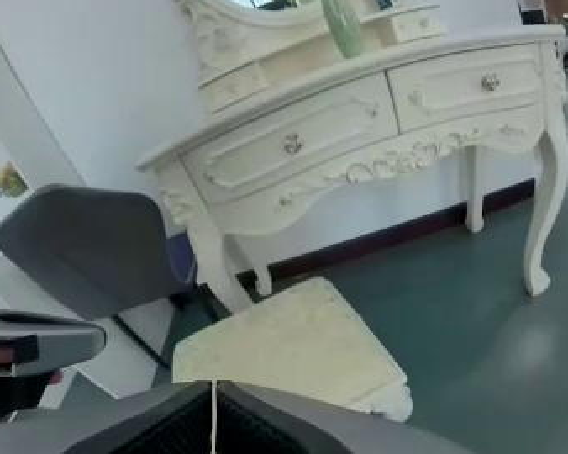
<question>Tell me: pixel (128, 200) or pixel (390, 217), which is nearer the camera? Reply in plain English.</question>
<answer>Comparing pixel (128, 200) with pixel (390, 217), the nearer to the camera is pixel (128, 200).</answer>
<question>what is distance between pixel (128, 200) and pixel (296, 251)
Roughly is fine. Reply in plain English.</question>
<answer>The straight-line distance between pixel (128, 200) and pixel (296, 251) is 76 cm.</answer>
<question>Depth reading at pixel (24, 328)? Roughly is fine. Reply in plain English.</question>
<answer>Measured from the camera, pixel (24, 328) is 10 cm away.</answer>
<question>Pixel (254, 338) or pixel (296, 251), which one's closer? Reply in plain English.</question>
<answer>Looking at pixel (296, 251) and pixel (254, 338), what sits nearer the lens is pixel (254, 338).</answer>
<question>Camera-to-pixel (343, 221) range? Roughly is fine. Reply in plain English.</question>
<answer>The distance from the camera to pixel (343, 221) is 105 cm.</answer>
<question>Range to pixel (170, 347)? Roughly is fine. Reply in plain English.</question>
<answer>As far as I can tell, pixel (170, 347) is 99 cm from the camera.</answer>
